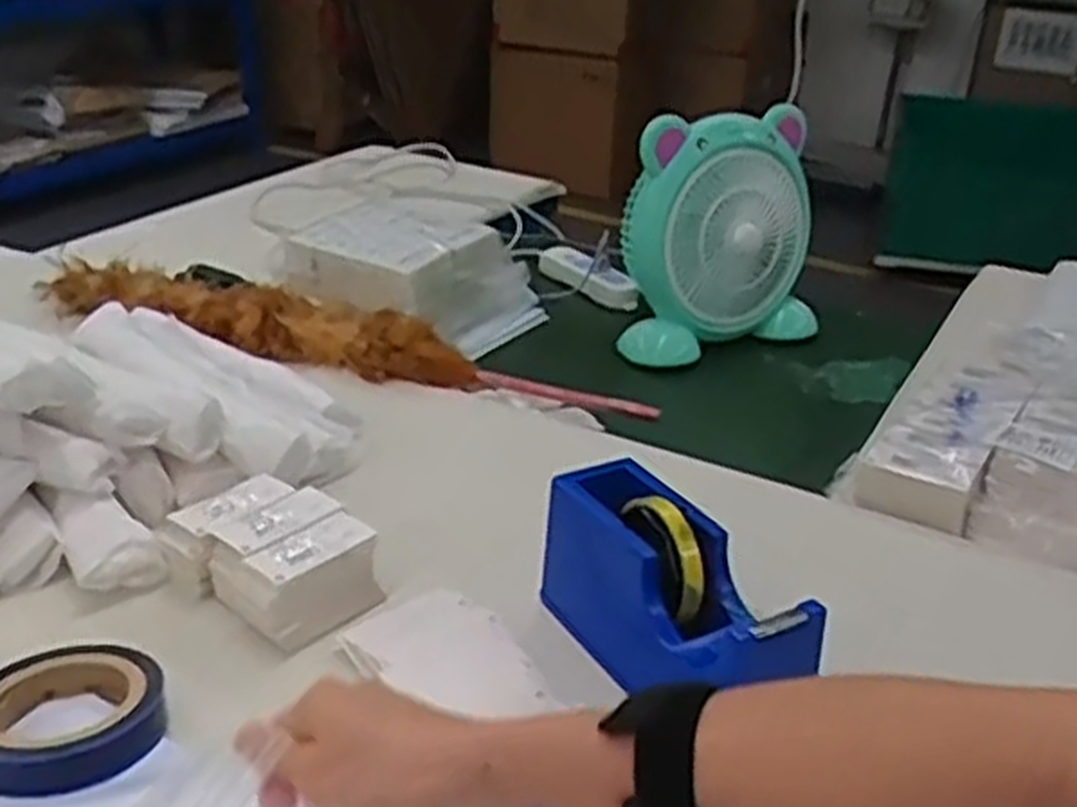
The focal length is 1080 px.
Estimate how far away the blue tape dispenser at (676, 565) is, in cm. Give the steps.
Endpoints: (556, 475), (811, 674)
True size ≈ 21.1 cm
Size in the image = √((811 − 556)² + (674 − 475)²) = 323 px
Distance from the camera = focal length × true size ÷ size in the image = 1080 × 21.1 ÷ 323 = 70.6 cm
